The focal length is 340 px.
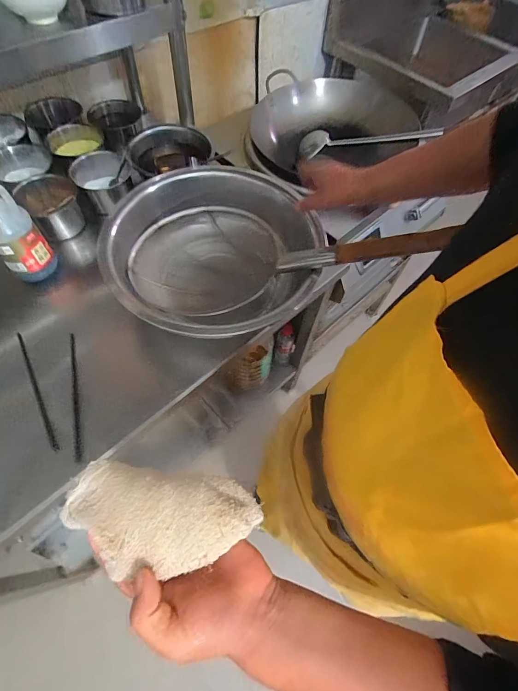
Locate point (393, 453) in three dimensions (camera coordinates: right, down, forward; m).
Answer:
(0.101, 0.080, 0.251)

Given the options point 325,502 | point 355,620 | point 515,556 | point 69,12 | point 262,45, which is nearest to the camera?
point 515,556

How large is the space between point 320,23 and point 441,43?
686mm

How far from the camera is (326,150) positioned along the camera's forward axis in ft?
2.889

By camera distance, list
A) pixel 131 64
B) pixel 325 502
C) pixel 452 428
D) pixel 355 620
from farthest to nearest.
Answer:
pixel 131 64 > pixel 325 502 > pixel 355 620 > pixel 452 428

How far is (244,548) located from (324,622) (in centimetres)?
7.9

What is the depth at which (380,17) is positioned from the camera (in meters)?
1.284

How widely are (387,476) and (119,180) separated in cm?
82.1

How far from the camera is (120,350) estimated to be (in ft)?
2.593

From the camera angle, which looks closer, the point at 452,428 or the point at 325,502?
the point at 452,428

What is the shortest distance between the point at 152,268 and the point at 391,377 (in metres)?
0.549

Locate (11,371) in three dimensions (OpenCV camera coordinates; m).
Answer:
(-0.639, 0.066, 0.866)

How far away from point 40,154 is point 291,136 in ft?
2.056

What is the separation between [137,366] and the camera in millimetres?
798

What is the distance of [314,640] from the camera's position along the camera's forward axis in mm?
250

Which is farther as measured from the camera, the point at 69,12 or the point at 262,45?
the point at 262,45

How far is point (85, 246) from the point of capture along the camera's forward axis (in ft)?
2.450

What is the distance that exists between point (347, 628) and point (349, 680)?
0.029 meters

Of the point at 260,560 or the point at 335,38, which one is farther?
the point at 335,38

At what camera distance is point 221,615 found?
0.244 meters

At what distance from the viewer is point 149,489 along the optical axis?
0.902ft

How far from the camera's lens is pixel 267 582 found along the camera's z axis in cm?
27.4

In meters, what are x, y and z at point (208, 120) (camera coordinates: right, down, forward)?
(-0.175, -0.788, 1.175)
